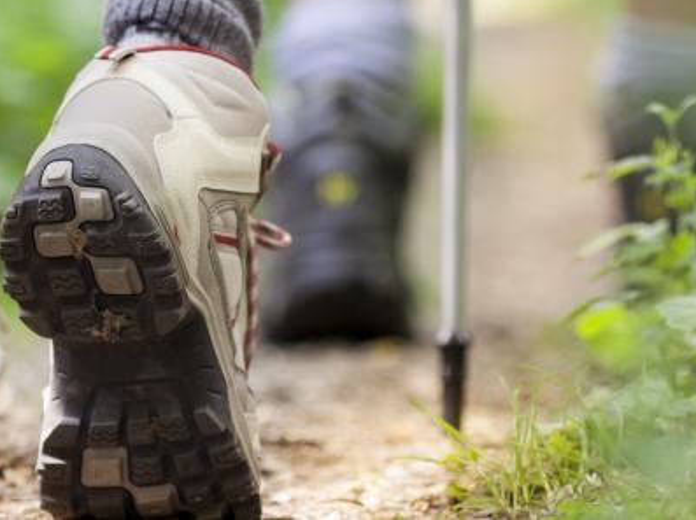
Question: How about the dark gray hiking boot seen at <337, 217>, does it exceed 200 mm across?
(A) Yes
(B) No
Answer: B

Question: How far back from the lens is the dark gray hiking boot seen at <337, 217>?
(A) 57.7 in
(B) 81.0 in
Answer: B

